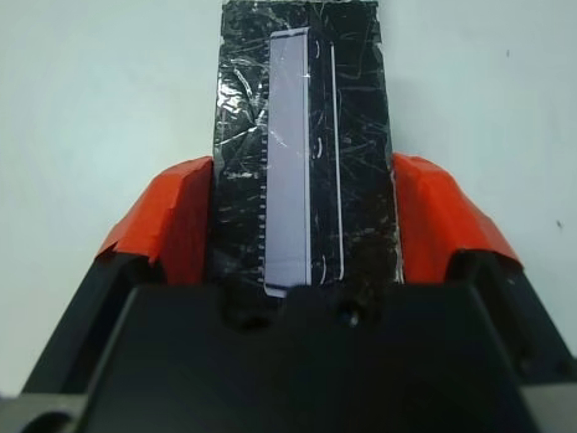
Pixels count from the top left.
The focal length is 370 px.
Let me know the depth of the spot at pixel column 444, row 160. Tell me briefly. Close to 0.161 m.
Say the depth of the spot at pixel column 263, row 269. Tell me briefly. That's 0.108 m.
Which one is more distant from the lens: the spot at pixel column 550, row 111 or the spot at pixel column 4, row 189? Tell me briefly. That's the spot at pixel column 550, row 111.
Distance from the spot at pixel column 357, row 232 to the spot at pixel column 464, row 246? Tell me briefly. approx 0.035 m
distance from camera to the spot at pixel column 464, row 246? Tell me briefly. Around 0.078 m.
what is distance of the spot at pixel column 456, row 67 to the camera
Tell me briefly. Approximately 0.181 m.
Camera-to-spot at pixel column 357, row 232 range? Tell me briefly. Approximately 0.109 m.
